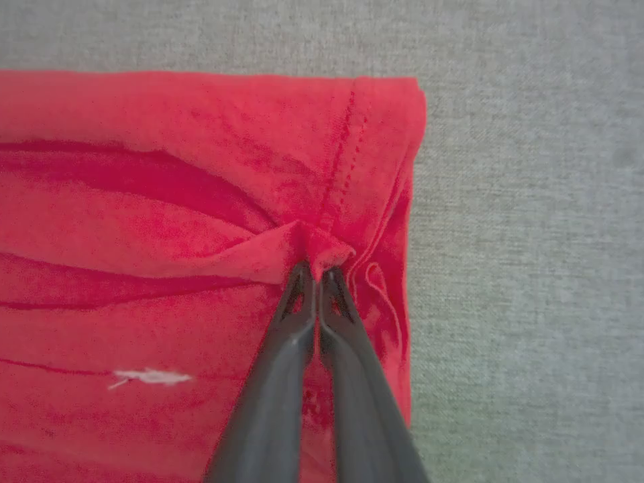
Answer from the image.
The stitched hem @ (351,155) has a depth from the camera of 0.093 m.
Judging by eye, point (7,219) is 0.096 m from the camera.
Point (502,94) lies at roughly 0.106 m from the camera.
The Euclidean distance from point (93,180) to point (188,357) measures 0.063 m.
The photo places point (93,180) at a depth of 0.100 m.
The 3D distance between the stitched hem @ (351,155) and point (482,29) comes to 0.065 m.
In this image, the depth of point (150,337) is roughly 0.097 m.
